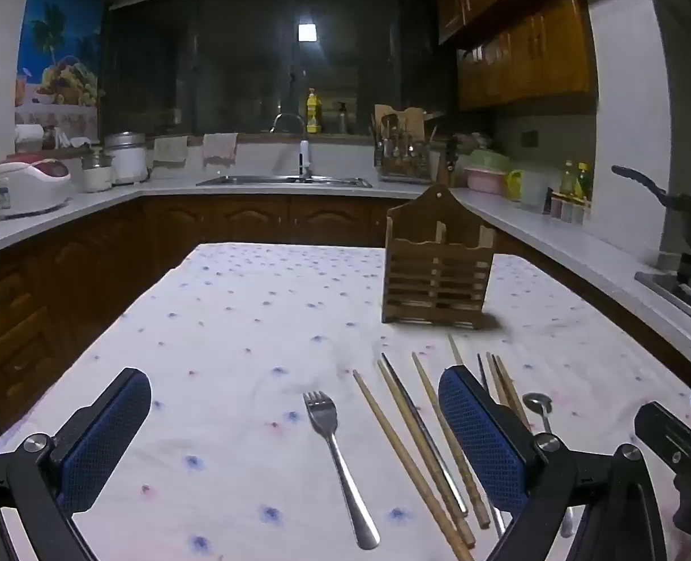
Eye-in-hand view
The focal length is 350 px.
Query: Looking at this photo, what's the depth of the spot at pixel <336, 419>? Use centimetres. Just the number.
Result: 28.9
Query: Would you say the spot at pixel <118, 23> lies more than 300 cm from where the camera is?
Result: No.
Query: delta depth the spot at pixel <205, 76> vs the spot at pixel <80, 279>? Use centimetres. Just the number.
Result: 85.5
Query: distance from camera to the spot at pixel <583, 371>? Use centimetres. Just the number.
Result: 36.1
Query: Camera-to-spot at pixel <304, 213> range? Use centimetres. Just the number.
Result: 147.6
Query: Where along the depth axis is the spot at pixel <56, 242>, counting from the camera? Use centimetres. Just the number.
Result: 84.9
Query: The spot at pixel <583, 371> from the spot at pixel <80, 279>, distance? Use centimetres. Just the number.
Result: 141.2
